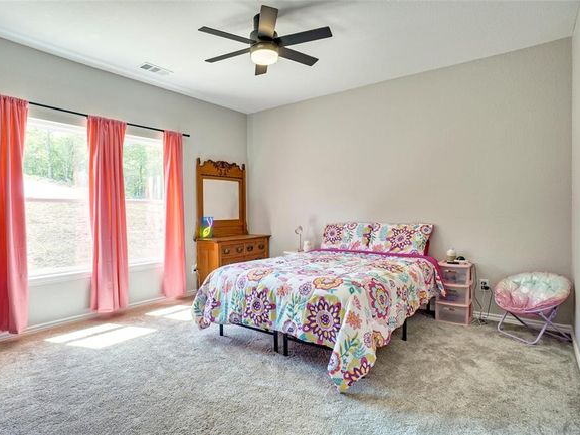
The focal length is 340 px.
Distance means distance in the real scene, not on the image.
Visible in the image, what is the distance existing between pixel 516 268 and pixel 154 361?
3591 mm

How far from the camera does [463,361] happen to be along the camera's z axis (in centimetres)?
272

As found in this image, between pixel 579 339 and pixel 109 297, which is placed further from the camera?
pixel 109 297

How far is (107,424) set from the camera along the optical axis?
6.31 ft

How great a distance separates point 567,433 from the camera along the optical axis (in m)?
1.85

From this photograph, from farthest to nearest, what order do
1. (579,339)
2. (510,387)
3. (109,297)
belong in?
(109,297) → (579,339) → (510,387)

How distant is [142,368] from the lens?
2617 millimetres

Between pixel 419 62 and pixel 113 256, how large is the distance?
13.4ft

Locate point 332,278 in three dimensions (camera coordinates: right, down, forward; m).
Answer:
(0.32, 0.47, 2.66)

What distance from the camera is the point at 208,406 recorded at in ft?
6.90

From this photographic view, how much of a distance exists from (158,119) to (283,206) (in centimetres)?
221

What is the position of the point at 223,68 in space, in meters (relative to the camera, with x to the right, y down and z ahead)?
(-0.78, -1.74, 4.01)

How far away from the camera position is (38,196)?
3514 millimetres

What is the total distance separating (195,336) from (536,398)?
267 centimetres

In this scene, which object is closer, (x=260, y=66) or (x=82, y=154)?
(x=260, y=66)

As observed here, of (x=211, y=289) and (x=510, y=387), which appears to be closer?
(x=510, y=387)

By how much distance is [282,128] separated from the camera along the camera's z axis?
5.47 metres

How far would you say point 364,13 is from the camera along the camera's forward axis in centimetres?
289

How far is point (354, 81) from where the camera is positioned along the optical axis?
4.45 m

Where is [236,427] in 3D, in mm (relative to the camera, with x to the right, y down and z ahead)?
(-296, 1165, 1903)

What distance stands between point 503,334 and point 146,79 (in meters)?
4.84

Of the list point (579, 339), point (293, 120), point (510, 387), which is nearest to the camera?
point (510, 387)

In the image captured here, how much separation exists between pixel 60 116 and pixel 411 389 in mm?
4106
